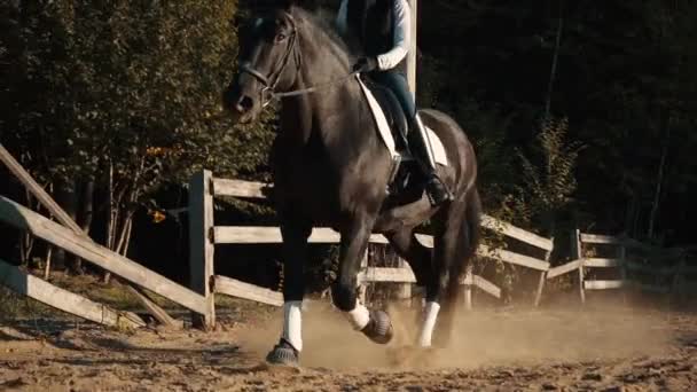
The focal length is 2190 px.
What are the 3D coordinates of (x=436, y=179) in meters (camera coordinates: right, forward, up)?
(0.66, 16.55, 0.13)

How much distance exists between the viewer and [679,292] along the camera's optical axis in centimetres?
4525

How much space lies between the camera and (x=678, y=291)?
45.4m

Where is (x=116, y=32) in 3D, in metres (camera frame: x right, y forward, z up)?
(-3.32, 31.34, 2.33)

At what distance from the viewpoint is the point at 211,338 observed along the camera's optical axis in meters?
19.3

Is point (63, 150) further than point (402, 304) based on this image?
Yes

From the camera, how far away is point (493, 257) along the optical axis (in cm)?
3117

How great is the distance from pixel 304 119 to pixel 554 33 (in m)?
38.8

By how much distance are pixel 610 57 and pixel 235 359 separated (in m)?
37.0

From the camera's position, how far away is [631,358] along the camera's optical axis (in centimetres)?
1709

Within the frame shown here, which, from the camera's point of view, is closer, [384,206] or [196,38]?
[384,206]

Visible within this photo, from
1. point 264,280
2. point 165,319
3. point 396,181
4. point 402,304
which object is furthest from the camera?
point 264,280

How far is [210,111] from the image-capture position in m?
32.9

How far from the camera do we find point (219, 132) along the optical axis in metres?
33.2

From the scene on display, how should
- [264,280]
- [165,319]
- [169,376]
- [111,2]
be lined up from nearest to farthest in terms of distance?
[169,376] < [165,319] < [111,2] < [264,280]

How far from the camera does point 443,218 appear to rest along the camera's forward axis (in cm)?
1827

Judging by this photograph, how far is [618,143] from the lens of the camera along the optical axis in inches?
2046

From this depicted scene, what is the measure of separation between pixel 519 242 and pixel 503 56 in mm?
17124

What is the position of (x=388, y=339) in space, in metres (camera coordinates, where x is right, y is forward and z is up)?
(0.29, 15.91, -1.04)

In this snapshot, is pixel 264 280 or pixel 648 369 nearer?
pixel 648 369

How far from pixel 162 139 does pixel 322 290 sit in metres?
4.25

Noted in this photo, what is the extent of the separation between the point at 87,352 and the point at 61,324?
4269 mm

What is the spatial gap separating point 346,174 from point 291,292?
0.97 m
